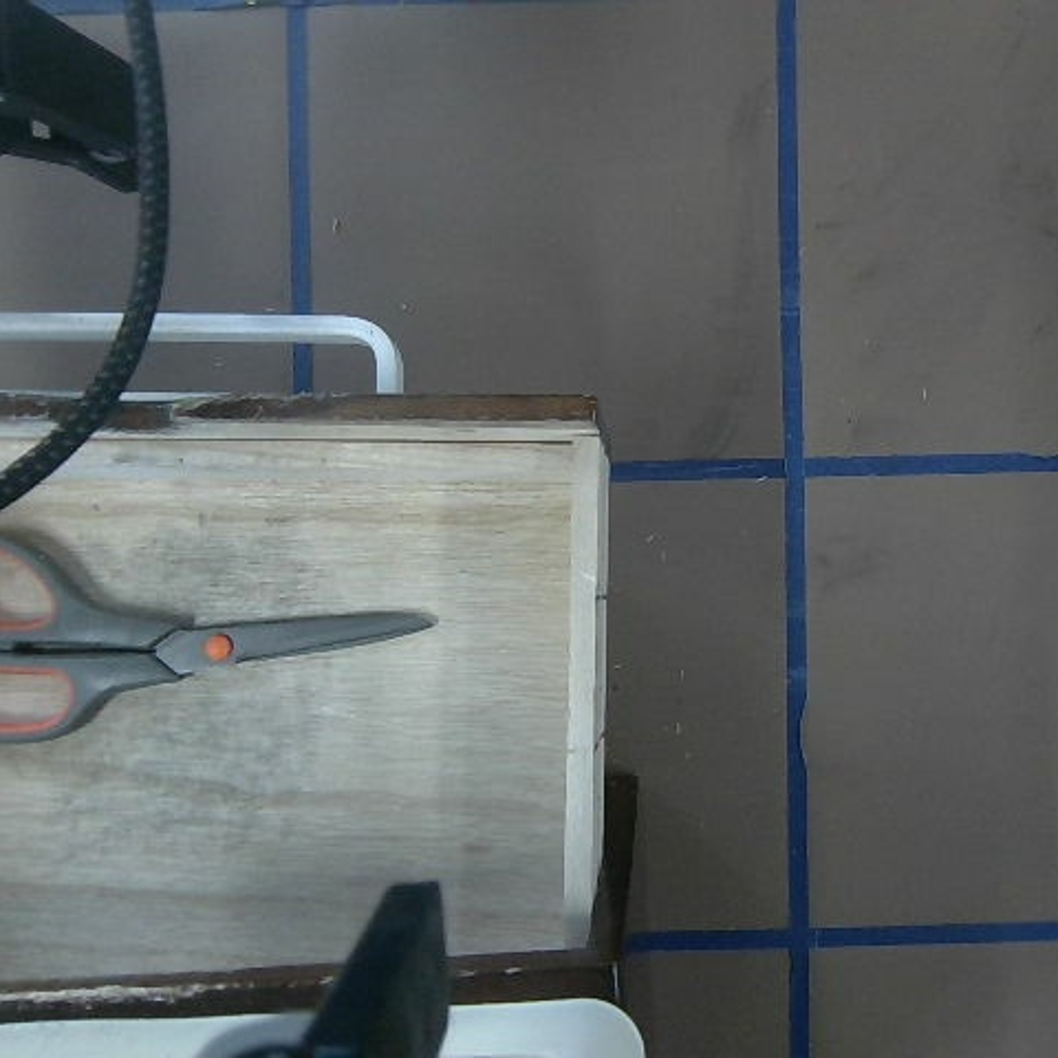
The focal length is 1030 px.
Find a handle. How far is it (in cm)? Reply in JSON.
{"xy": [18, 699], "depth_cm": 39.1}
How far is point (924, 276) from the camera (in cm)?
51.1
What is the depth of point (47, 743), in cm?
39.0
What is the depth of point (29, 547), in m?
0.394
